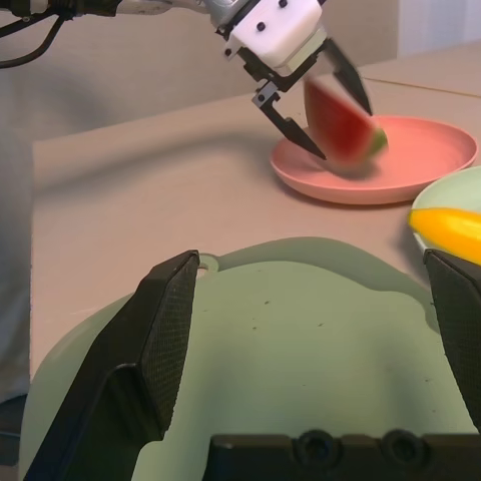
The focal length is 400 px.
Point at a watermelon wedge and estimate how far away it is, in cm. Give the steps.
Position in the image: (348, 135)
Endpoints: (304, 91), (369, 160)
Size in pixels = sqrt((369 - 304)^2 + (160 - 91)^2) = 95 px
Actual size: about 8.6 cm
Depth = focal length * actual size / size in pixels = 400 * 8.6 / 95 = 36.2 cm
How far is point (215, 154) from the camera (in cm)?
48.0
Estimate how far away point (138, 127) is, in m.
0.622
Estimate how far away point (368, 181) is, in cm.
35.8
